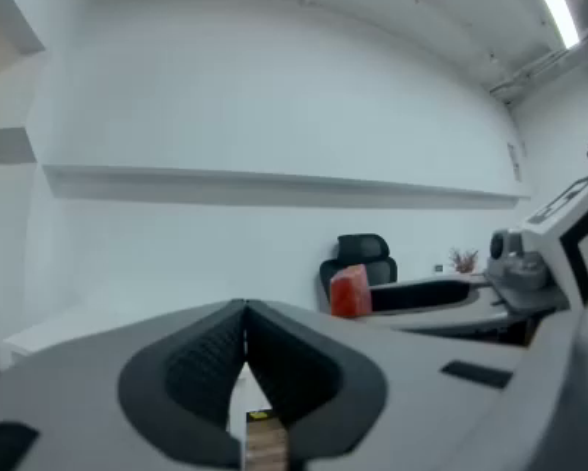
What depth would a depth sensor at the camera report for the point at (150, 231) (m)? Answer in JSON.
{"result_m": 0.999}

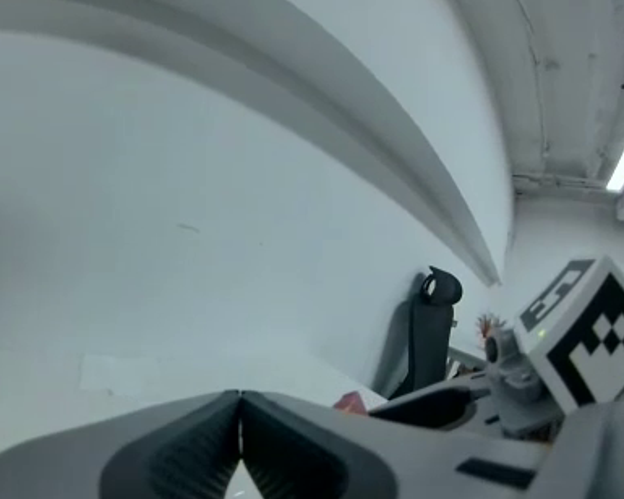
What depth would a depth sensor at the camera report for the point at (60, 242) (m)? Answer in JSON.
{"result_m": 0.255}

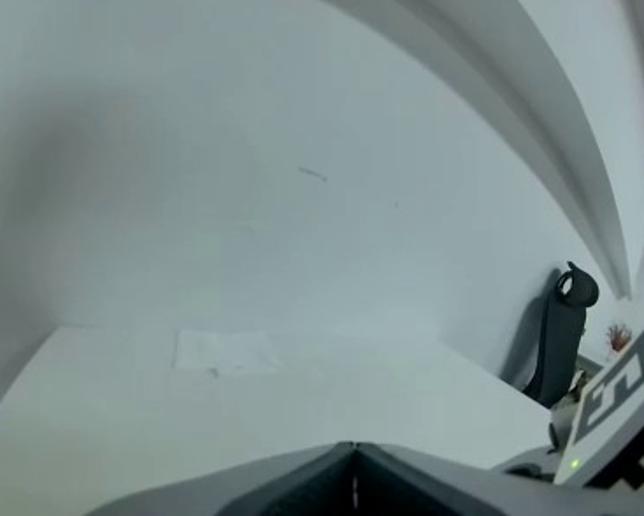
What depth would a depth sensor at the camera report for the point at (451, 169) (m)? Answer in JSON.
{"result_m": 0.528}

